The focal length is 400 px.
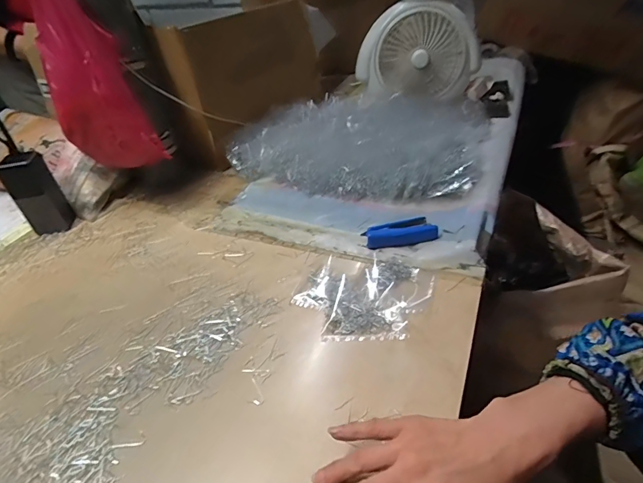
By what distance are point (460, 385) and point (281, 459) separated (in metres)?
0.181

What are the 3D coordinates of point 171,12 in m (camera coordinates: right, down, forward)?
(-0.680, -1.038, 1.814)

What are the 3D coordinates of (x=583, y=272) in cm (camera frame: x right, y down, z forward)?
(52.7, 6.2, 80.4)

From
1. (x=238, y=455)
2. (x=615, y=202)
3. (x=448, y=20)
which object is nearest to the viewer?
(x=238, y=455)

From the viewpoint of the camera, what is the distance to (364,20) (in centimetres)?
126.5

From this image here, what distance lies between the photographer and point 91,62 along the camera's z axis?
55.8 centimetres

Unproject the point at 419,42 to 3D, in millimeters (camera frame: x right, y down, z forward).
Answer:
(206, -417, 837)

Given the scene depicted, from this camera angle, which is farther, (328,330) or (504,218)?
(504,218)

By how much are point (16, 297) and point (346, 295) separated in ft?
1.484

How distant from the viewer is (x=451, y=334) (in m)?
0.432

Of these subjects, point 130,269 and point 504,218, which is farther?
point 504,218

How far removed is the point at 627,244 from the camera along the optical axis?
1.097 meters

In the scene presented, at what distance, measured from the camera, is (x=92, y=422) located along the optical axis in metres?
0.395

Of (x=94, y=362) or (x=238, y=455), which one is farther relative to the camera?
(x=94, y=362)

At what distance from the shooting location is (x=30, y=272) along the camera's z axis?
1.930 ft

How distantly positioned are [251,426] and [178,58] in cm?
57.3

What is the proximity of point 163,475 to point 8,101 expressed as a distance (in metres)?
1.313

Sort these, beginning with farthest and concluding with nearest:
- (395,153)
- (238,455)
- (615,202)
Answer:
(615,202) > (395,153) > (238,455)

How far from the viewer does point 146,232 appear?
645mm

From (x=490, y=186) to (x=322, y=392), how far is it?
0.424 m

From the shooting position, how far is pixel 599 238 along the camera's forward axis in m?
1.371

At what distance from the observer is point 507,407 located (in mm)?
313

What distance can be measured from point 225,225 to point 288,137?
218 millimetres
